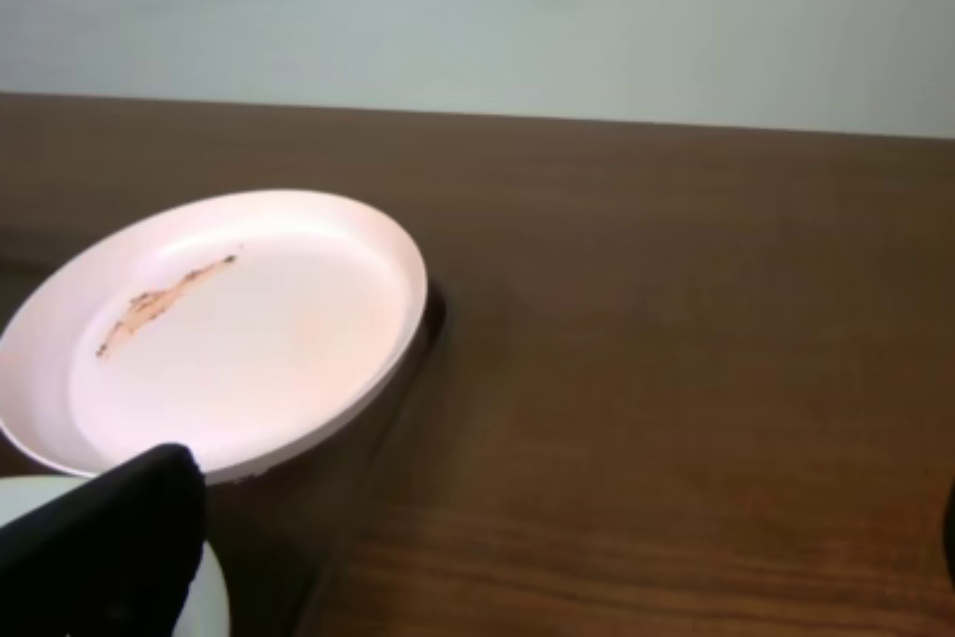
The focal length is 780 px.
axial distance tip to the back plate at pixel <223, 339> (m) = 0.236
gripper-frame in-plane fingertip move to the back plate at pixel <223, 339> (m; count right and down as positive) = -0.168, 0.141
